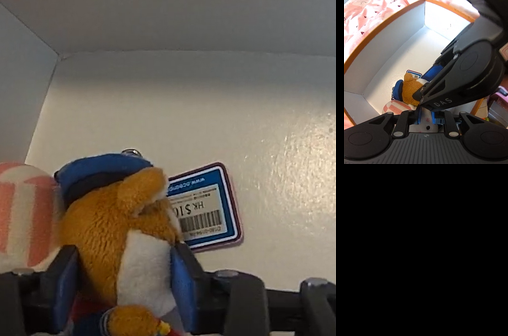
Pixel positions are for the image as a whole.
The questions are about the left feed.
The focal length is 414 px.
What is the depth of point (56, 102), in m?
0.264
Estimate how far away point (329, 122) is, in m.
0.189
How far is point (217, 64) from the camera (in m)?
0.226
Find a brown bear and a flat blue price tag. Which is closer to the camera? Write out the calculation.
Brown bear: at (117, 227), depth ≈ 13.4 cm
Flat blue price tag: at (208, 208), depth ≈ 19.3 cm
Depths: 13.4 < 19.3
Closer: brown bear
